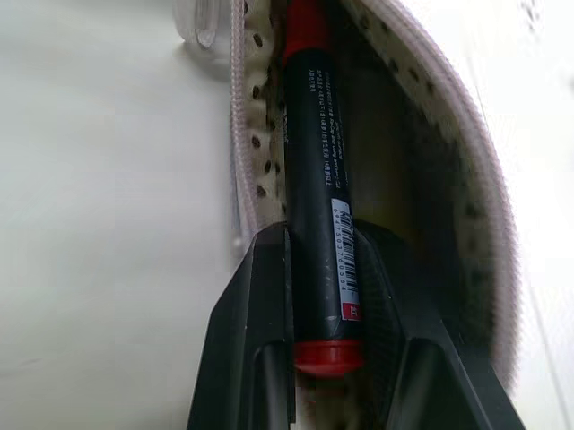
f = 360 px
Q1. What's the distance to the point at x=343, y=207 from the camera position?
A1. 9.0 centimetres

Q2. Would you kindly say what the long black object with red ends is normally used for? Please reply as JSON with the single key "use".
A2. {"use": "writing or drawing"}

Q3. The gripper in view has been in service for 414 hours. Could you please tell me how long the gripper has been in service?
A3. 414 hours

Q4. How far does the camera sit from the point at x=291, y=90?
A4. 10.2 centimetres

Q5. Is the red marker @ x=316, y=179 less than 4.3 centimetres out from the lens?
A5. no

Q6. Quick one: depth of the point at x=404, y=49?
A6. 7.7 centimetres

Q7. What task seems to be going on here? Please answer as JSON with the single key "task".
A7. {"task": "putting a marker into a pouch or taking it out"}

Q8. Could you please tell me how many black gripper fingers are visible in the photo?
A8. Two gripper fingers

